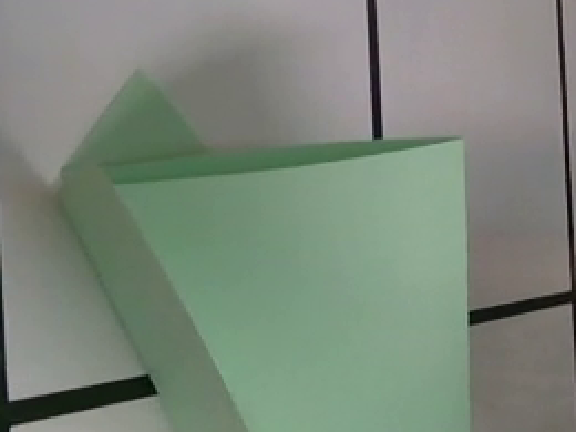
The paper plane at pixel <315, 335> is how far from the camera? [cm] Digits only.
15.4
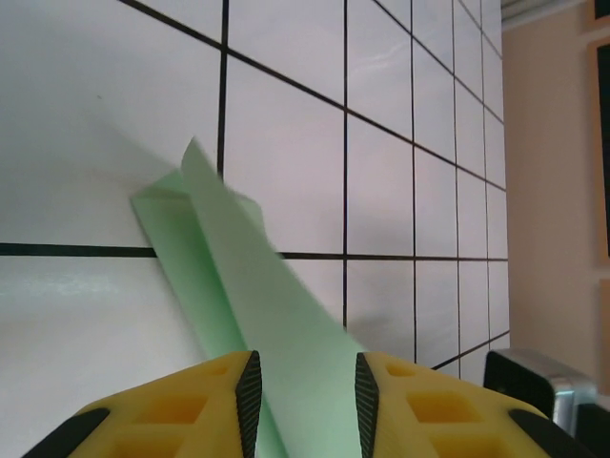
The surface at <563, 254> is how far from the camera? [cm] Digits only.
53.8
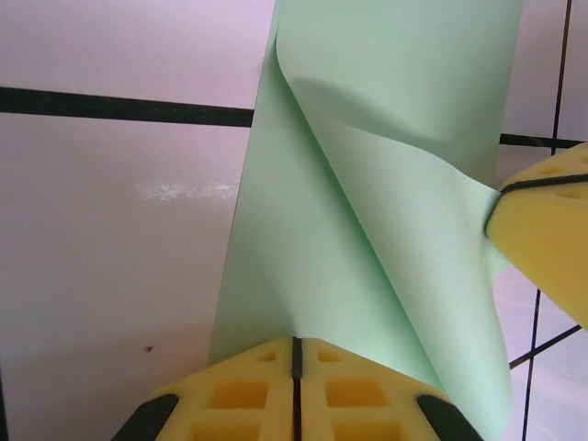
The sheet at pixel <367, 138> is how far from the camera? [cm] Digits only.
7.9
